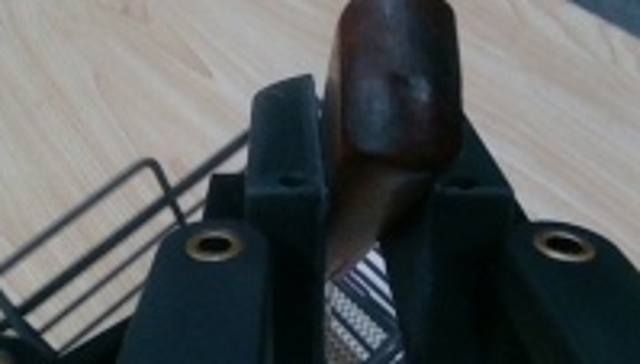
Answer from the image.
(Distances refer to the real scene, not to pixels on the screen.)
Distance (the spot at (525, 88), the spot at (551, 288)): 350 mm.
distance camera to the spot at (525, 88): 398 mm.
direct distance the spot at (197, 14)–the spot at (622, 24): 1037 mm.
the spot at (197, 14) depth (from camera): 453 mm.
